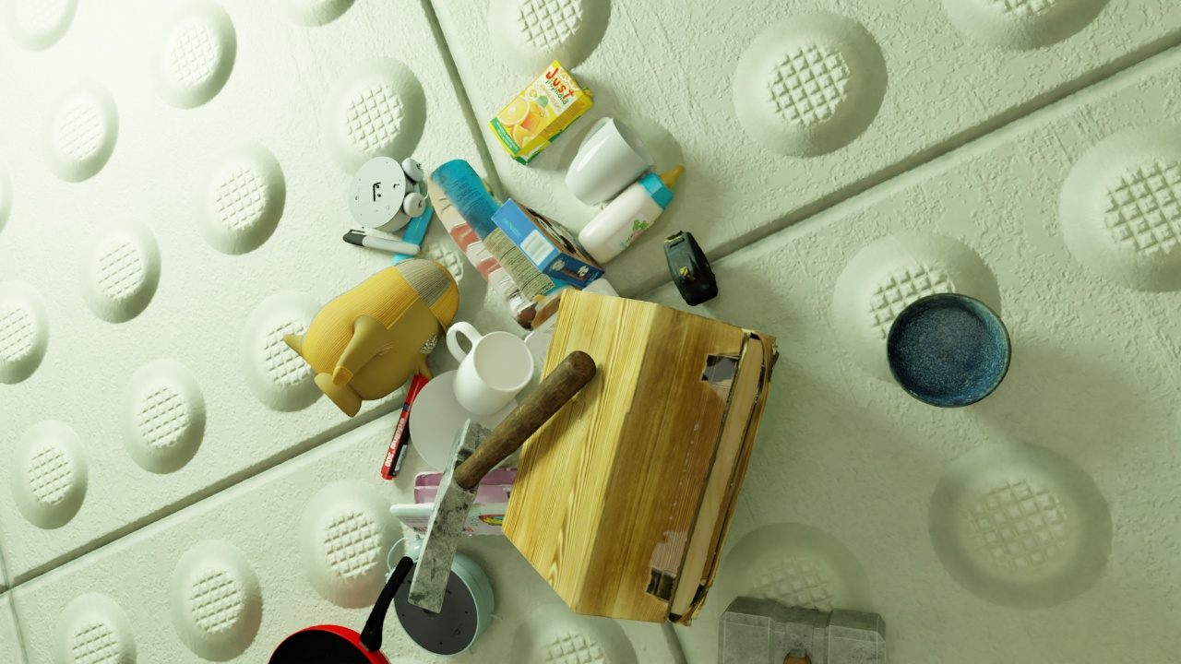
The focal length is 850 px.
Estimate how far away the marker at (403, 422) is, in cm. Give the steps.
Edge pixels: (420, 375), (386, 480)
Physical span across the line of sight ≈ 14.2 cm
Span in the image = sqrt((420 - 386)^2 + (480 - 375)^2) = 110 px
Distance = focal length * physical span / span in the image = 850 * 14.2 / 110 = 109.7 cm
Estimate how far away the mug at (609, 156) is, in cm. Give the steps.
Edge pixels: (568, 187), (637, 136)
Physical span across the line of sight ≈ 10.2 cm
Span in the image = sqrt((637 - 568)^2 + (187 - 136)^2) = 86 px
Distance = focal length * physical span / span in the image = 850 * 10.2 / 86 = 100.8 cm
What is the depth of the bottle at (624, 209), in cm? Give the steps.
Edge pixels: (588, 253), (682, 166)
Physical span across the line of sight ≈ 14.9 cm
Span in the image = sqrt((682 - 588)^2 + (253 - 166)^2) = 128 px
Distance = focal length * physical span / span in the image = 850 * 14.9 / 128 = 98.9 cm
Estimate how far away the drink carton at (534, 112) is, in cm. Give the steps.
Edge pixels: (503, 147), (576, 81)
Physical span across the line of sight ≈ 12.1 cm
Span in the image = sqrt((576 - 503)^2 + (147 - 81)^2) = 98 px
Distance = focal length * physical span / span in the image = 850 * 12.1 / 98 = 104.9 cm
